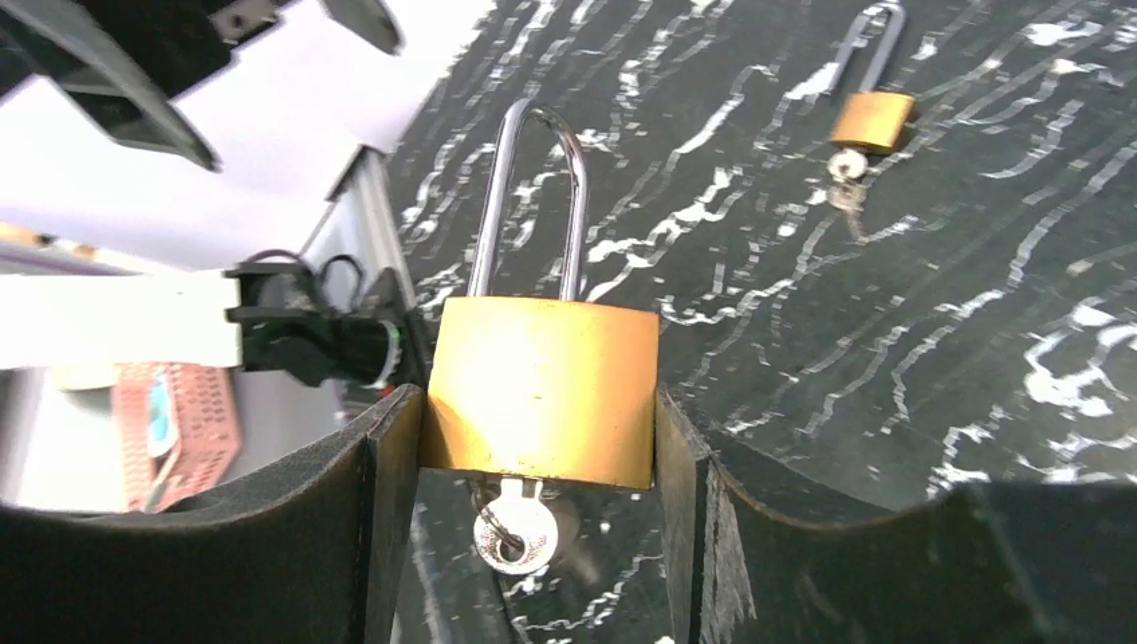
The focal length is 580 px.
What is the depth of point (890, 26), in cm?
29.2
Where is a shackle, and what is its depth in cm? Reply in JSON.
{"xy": [882, 54], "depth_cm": 29.1}
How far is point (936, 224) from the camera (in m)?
0.258
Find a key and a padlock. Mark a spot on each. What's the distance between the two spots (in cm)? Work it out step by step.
Key: pixel (515, 515), depth ≈ 12.9 cm
Padlock: pixel (878, 110), depth ≈ 27.6 cm
Difference across the image ≈ 21.6 cm
Depth difference = 27.6 − 12.9 = 14.7 cm
Straight-line distance = √(difference across the image² + depth difference²) = √(21.6² + 14.7²) = 26.1 cm
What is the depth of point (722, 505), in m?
0.077
